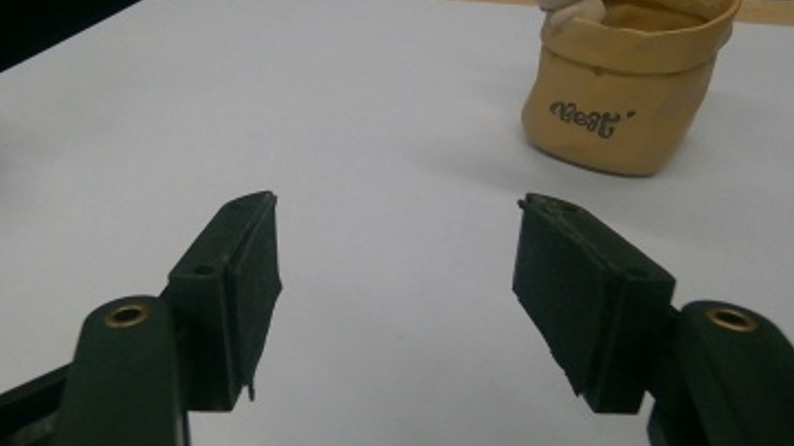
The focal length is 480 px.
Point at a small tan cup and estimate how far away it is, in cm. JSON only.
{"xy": [619, 93], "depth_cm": 21.3}
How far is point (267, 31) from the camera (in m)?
0.468
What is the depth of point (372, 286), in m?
0.223
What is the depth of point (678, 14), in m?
0.233
